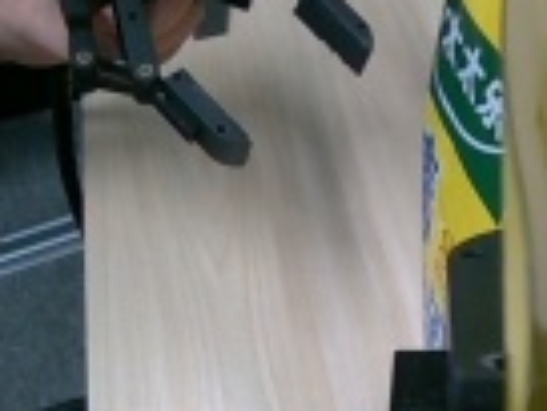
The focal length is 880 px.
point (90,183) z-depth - 49.8 cm.
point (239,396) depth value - 37.7 cm.
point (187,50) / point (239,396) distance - 24.9 cm.
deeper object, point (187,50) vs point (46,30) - Point (187,50).
